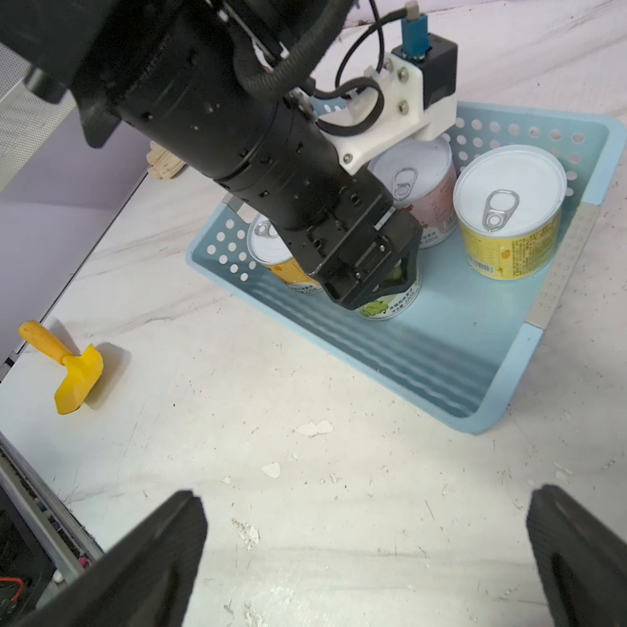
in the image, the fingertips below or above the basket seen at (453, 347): below
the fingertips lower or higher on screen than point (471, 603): higher
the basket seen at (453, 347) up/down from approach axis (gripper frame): down 7 centimetres
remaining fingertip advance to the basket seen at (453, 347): 18 centimetres
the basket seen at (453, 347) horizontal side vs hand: right
